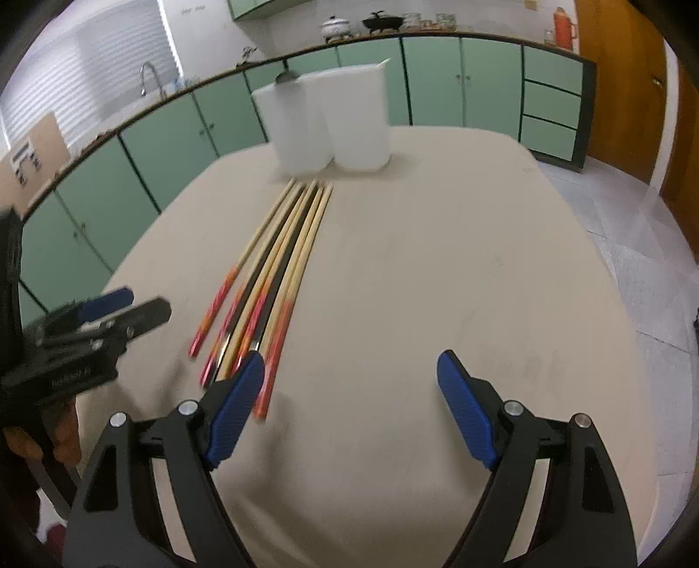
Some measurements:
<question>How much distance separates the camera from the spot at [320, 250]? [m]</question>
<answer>0.205 m</answer>
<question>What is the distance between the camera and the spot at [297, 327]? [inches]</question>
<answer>6.4 in</answer>
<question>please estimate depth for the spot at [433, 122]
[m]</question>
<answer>1.452 m</answer>
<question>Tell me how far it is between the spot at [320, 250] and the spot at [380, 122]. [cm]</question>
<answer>17.1 cm</answer>
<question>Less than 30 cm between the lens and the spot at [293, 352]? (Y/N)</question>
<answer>Y</answer>
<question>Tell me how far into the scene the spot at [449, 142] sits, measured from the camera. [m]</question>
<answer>0.312 m</answer>
